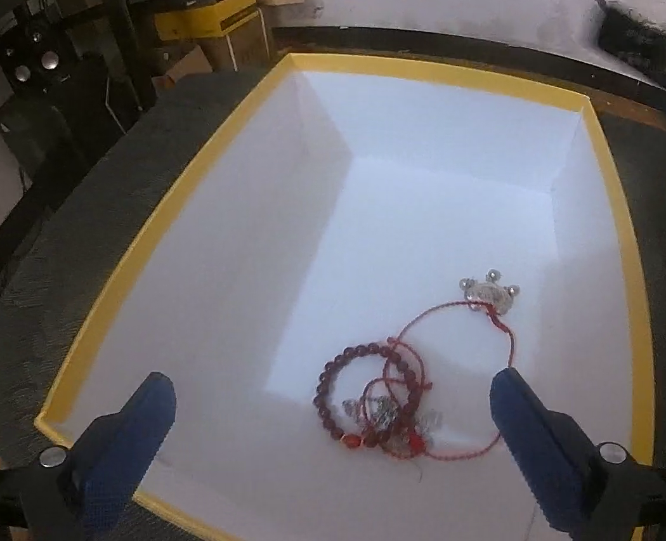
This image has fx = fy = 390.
Prompt: The surface at (78, 405) is how far from the camera? Reply in plain English.
Response: It's roughly 0.143 metres from the lens.

Prompt: The surface at (2, 378) is how far from the camera? Reply in plain English.
Response: It's roughly 0.245 metres from the lens.

Prompt: The surface at (153, 51) is how far from the camera? Reply in plain English.
Response: It's roughly 1.084 metres from the lens.

